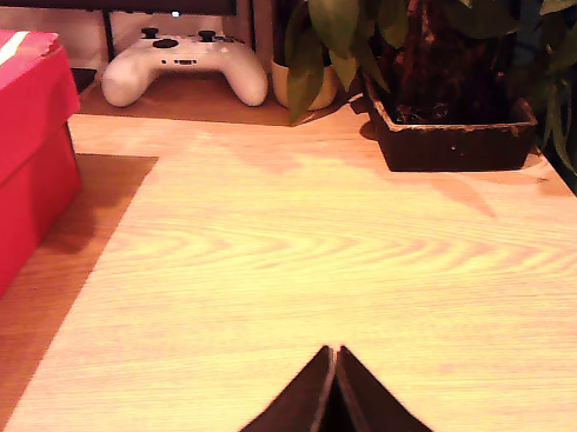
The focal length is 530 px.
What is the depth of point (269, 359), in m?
0.28
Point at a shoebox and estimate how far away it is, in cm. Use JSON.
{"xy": [11, 180], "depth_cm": 30.6}
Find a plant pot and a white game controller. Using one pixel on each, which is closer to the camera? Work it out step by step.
Plant pot: at (411, 146), depth: about 42.4 cm
White game controller: at (156, 57), depth: about 52.4 cm
Depths: 42.4 < 52.4
Answer: plant pot
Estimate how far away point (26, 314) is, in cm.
30.3
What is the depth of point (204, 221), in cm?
37.8
